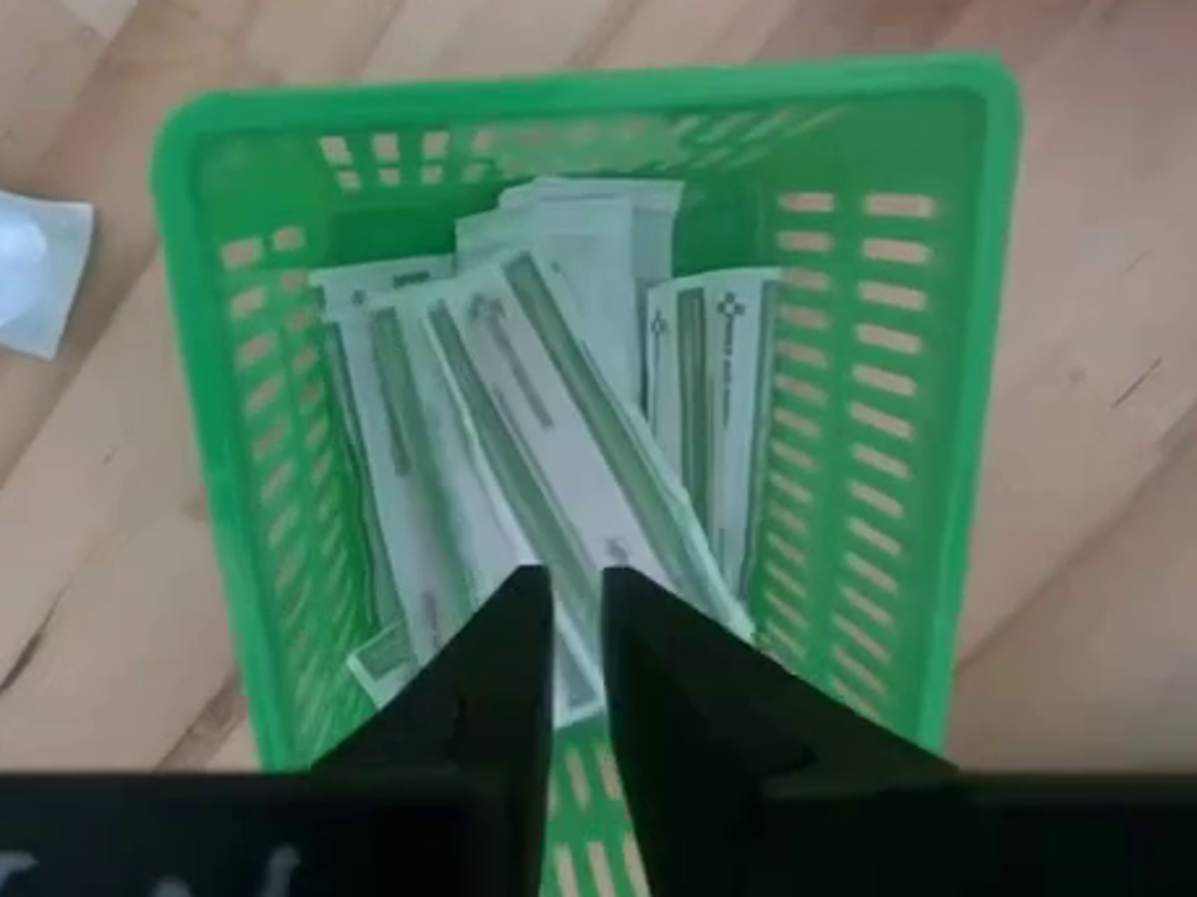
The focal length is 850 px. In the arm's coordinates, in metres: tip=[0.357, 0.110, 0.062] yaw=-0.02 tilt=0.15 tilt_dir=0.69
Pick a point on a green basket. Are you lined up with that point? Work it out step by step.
Green basket: at (840, 158)
Where the gripper would land: (532, 501)
Gap right in the picture ≈ 0.048 m
Gap up in the picture ≈ 0.059 m
Picture right, in the arm's axes = (cos(yaw), sin(yaw)) = (cos(-0.02), sin(-0.02)) = (1.000, -0.020)
Picture up, in the arm's axes = (-sin(yaw), cos(yaw)) = (0.020, 1.000)
Move = gap right · picture right + gap up · picture up = 0.048 · (1.000, -0.020) + 0.059 · (0.020, 1.000) = (0.049, 0.058) m
Goal = tip + move = (0.357, 0.110) + (0.049, 0.058) = (0.406, 0.168) m
Distance to move = √(0.049² + 0.058²) = 0.076 m
Lined up (within 0.02 m)? 0.076 ≥ 0.02, so no
